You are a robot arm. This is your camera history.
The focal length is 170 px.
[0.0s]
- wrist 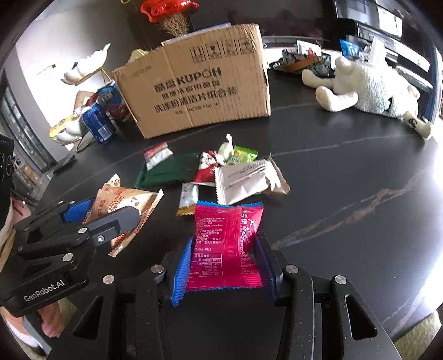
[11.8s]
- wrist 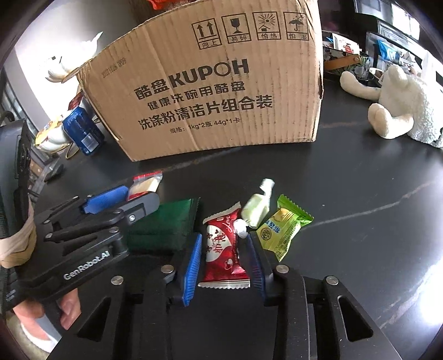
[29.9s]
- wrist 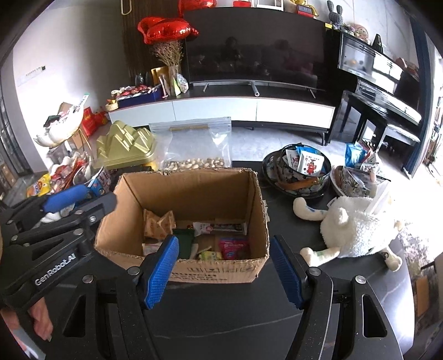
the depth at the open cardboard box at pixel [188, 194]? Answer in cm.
30.9
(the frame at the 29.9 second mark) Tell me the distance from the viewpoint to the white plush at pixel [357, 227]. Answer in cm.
24.9
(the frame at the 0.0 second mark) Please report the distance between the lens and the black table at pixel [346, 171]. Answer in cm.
16.7
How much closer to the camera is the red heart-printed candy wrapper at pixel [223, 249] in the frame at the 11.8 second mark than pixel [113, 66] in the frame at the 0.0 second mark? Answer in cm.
179.9
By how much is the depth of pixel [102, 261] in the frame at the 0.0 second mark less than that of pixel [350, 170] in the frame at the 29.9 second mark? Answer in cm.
21.3
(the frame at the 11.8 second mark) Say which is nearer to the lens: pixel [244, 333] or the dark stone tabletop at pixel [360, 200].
pixel [244, 333]
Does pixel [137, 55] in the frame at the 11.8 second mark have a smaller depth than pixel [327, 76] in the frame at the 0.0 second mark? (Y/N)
Y.
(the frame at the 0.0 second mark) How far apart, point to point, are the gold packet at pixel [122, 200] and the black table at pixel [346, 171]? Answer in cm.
23.4
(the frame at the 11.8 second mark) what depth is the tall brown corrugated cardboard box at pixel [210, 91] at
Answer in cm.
12.5
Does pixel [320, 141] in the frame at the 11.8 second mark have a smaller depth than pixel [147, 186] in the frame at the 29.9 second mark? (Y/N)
Y.
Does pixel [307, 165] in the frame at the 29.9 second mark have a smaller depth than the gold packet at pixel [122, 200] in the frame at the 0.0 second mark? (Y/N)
N.
